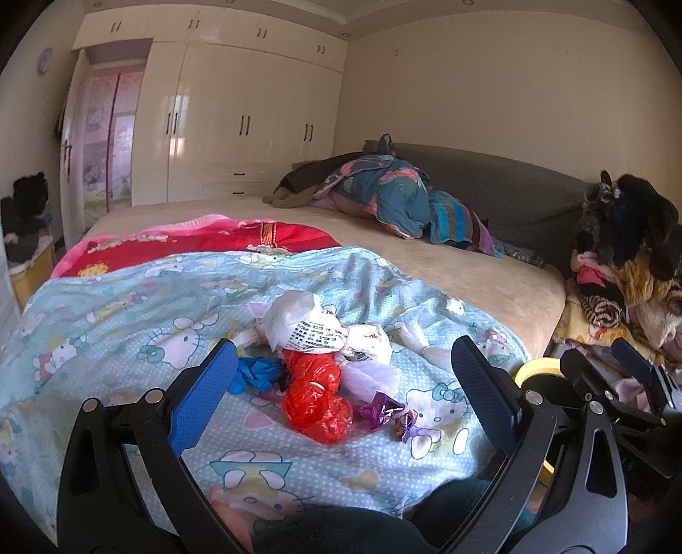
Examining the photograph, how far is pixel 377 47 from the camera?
223.1 cm

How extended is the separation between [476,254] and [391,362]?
1022mm

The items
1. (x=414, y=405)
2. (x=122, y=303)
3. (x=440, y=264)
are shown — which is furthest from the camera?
(x=440, y=264)

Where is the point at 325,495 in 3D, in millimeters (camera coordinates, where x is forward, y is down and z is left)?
(160, 189, 13)

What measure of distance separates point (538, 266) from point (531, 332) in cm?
91.0

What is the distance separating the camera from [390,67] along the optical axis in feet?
7.160

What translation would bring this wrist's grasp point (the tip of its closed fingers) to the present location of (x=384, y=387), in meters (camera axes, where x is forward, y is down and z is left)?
(0.123, 0.087, -0.046)

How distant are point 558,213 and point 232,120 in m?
2.939

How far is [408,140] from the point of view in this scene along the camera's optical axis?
7.350 feet

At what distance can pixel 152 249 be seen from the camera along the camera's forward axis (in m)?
0.578

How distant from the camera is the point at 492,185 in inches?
59.47

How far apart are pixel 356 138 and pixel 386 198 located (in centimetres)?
205.6

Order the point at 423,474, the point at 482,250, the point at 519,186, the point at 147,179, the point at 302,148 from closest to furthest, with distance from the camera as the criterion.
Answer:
the point at 423,474 < the point at 482,250 < the point at 519,186 < the point at 147,179 < the point at 302,148

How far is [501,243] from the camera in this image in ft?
4.567

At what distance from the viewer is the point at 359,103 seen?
8.674ft

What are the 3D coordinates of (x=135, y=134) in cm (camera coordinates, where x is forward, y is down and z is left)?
(165.4, -130.4, 194.7)

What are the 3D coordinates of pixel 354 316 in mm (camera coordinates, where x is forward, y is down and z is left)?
(481, 83, -26)

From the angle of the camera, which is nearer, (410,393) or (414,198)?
(410,393)

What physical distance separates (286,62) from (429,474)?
11.116 ft

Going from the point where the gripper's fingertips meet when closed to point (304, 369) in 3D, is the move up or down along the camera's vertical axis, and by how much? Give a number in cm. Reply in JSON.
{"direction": "down", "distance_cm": 6.8}

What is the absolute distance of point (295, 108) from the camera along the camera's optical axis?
8.491 ft

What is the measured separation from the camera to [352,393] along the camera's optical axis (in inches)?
10.48

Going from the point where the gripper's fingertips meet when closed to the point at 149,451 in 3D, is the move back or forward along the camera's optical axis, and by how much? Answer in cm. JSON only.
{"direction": "back", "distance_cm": 8.9}

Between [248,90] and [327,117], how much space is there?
1.079 meters

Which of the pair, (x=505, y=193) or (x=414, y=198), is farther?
(x=505, y=193)

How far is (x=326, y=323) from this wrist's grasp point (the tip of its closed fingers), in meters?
0.142
